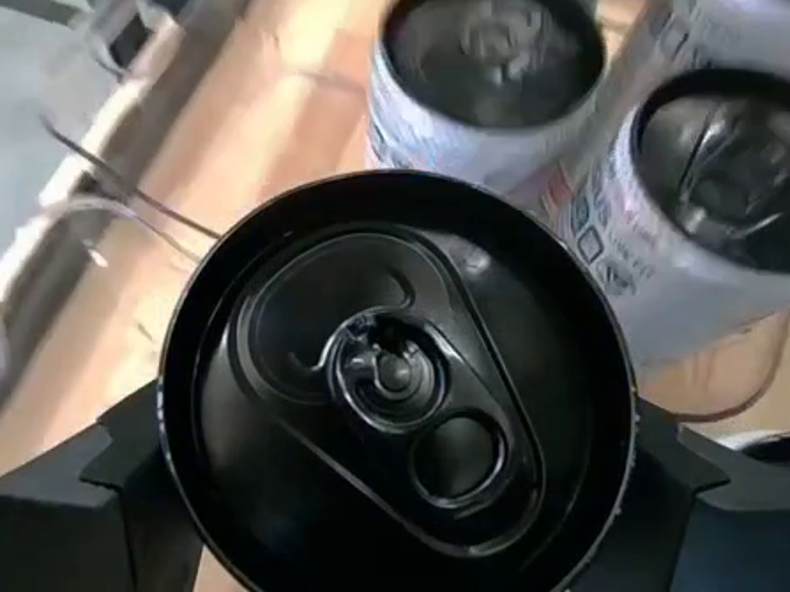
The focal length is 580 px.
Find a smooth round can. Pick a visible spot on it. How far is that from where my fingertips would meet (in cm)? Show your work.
Where the fingertips would meet: pixel (379, 379), depth ≈ 11.0 cm
Smooth round can: pixel (688, 294), depth ≈ 13.0 cm
Ahead = object depth − fingertip depth = 13.0 − 11.0 = 2.0 cm
Right of the fingertips ≈ 7.3 cm
Down from the fingertips ≈ -1.6 cm
Total distance = √(ahead² + right² + down²) = √(2.0² + 7.3² + (-1.6)²) = 7.7 cm
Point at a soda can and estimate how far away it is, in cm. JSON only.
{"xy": [774, 15], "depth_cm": 14.4}
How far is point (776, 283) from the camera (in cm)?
11.8
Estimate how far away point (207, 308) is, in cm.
8.3
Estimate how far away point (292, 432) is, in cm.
7.6
